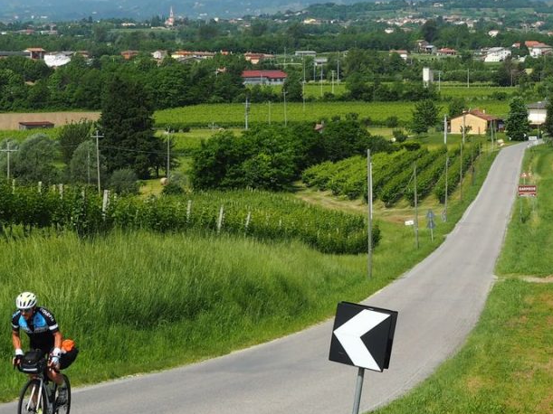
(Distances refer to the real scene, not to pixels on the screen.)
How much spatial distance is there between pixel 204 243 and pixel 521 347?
30.3 feet

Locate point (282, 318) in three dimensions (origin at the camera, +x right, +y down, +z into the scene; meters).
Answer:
(0.16, 2.56, 24.15)

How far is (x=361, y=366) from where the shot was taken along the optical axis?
997 cm

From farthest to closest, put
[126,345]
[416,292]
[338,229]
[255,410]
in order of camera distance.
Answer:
1. [338,229]
2. [416,292]
3. [126,345]
4. [255,410]

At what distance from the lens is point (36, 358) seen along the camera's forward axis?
1181 cm

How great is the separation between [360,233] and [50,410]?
4389cm

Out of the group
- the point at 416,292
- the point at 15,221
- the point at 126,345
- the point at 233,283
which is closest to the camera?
the point at 126,345

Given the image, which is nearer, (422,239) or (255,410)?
(255,410)

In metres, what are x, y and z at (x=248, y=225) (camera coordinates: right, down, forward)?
(-1.00, 0.68, 38.59)

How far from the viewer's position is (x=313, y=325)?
948 inches

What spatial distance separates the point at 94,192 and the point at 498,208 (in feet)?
134

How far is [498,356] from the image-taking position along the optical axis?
19.1 meters

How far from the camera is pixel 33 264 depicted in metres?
20.1

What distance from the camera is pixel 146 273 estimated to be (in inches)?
801

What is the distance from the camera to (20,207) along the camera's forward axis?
92.2 ft

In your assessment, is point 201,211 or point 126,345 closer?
point 126,345

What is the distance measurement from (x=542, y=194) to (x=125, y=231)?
1886 inches

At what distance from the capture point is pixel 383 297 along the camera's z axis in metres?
31.8

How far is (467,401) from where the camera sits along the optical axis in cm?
1375

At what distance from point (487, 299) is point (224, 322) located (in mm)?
11836

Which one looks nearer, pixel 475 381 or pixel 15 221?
pixel 475 381

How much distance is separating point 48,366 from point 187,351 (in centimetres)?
737

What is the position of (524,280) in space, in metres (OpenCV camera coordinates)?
(8.68, 2.59, 36.12)
